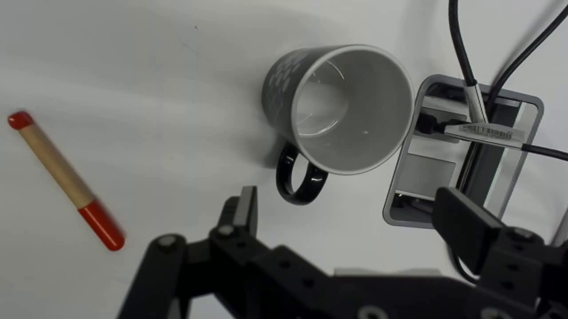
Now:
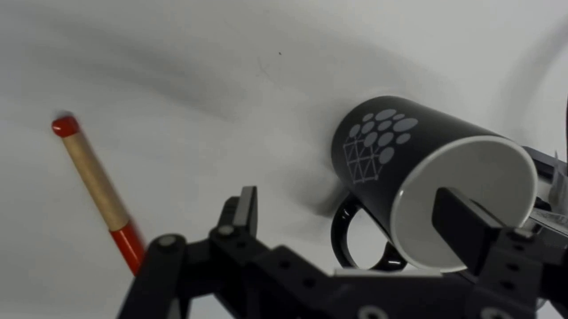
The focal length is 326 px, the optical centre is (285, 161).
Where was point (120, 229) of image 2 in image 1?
[86, 206]
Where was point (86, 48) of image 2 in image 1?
[25, 48]
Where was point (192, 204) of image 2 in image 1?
[149, 176]
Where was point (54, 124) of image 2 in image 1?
[9, 117]
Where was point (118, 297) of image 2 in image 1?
[100, 276]
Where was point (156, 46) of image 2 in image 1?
[86, 36]
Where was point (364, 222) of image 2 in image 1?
hidden
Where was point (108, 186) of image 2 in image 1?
[69, 169]
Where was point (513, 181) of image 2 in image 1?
[396, 85]
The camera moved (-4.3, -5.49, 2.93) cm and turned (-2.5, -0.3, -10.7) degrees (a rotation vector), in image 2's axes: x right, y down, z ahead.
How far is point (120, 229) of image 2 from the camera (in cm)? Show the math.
Match in image 1: (86, 206)
Lens distortion: small
Without the rotation = (86, 206) rotated by (2.5, 0.3, 10.7) degrees = (85, 154)
Shift in y = 154 − 229 = -75 px
Pixels from centre = 154 − 161 = -7 px
Depth = (focal length × move down − pixels from centre × move ahead) ÷ shift = (326 × (-5.49) − (-7) × 2.93) ÷ (-75) = (-1789.74 − (-20.51)) ÷ (-75) = -1769.23 ÷ (-75) = 23.6 cm
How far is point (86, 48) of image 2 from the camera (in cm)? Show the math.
Match in image 1: (25, 48)
Lens distortion: small
Without the rotation = (25, 48) rotated by (2.5, 0.3, 10.7) degrees = (50, -15)
Shift in y = -15 − 48 = -63 px
Pixels from centre = -15 − 161 = -176 px
Depth = (focal length × move down − pixels from centre × move ahead) ÷ shift = (326 × (-5.49) − (-176) × 2.93) ÷ (-63) = (-1789.74 − (-515.68)) ÷ (-63) = -1274.06 ÷ (-63) = 20.2 cm
